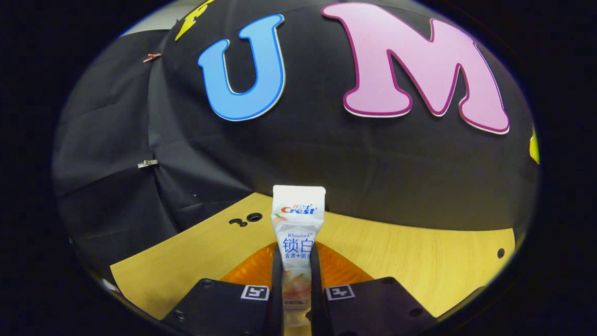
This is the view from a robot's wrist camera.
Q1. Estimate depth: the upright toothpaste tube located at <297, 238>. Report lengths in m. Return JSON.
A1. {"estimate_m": 0.120}

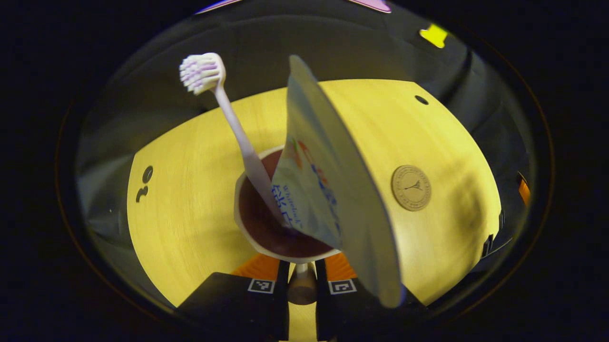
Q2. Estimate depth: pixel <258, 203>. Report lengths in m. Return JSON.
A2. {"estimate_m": 0.102}

